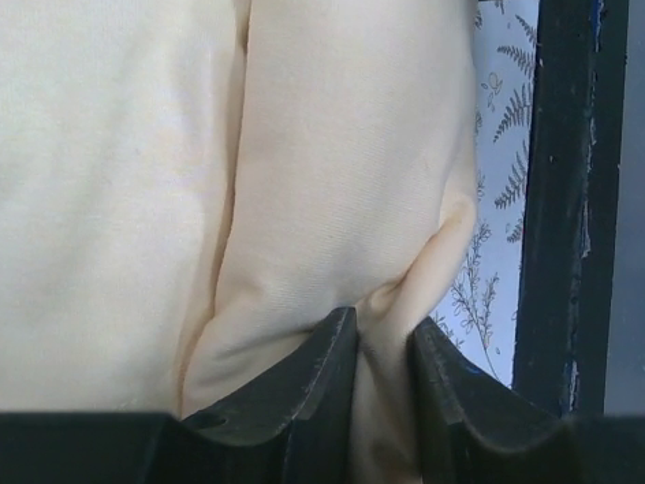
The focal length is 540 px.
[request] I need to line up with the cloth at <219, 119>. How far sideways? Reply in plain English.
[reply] Roughly 3.9 cm left for the cloth at <219, 119>.
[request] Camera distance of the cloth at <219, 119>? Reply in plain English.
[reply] I'd estimate 12.9 cm.
